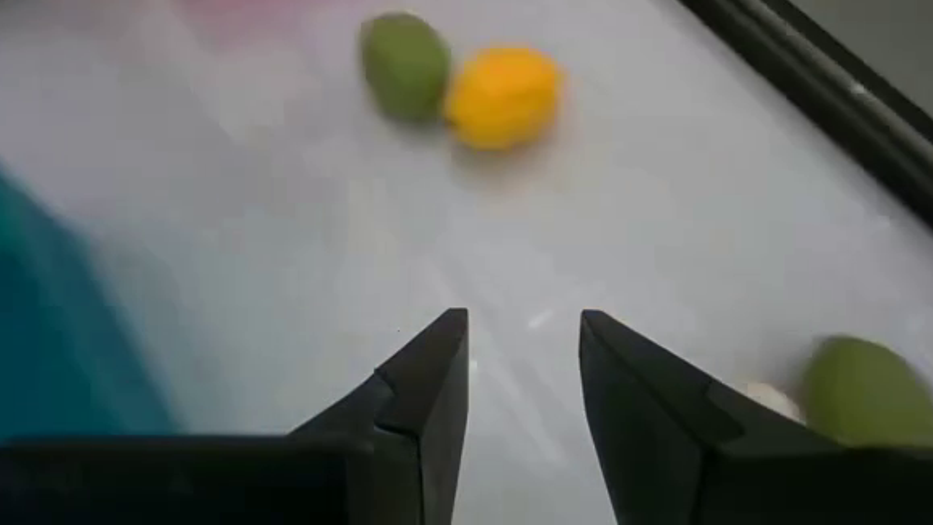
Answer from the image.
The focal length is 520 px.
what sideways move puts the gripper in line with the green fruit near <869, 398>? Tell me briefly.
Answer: For the green fruit near <869, 398>: 147mm right.
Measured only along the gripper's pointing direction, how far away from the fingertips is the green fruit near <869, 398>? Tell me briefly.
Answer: It's 78mm.
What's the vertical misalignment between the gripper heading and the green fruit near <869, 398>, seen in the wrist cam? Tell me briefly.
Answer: Move 79mm down.
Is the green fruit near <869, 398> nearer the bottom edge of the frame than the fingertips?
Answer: Yes.
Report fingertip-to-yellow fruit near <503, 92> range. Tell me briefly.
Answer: Close to 176mm.
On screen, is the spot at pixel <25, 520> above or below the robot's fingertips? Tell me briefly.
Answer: In the image, the spot at pixel <25, 520> is below the robot's fingertips.
